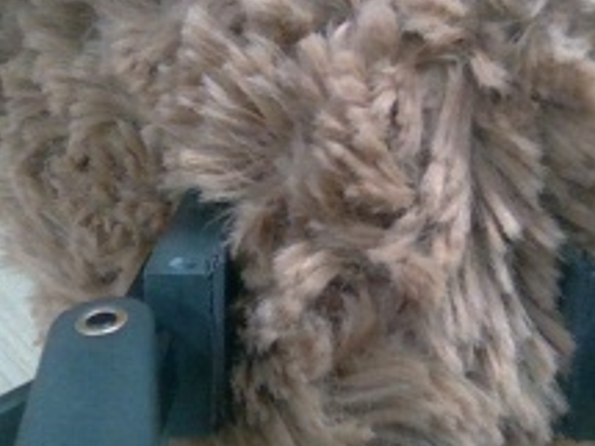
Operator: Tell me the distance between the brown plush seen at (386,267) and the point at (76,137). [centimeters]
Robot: 5.4 cm.
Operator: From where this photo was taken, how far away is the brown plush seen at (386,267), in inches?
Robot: 2.8 in.
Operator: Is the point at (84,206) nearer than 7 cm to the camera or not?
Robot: No.
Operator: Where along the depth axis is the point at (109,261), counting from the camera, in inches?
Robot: 3.8 in.
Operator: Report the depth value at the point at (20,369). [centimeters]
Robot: 14.7 cm.
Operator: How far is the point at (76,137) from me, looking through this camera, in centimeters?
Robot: 9.4 cm.
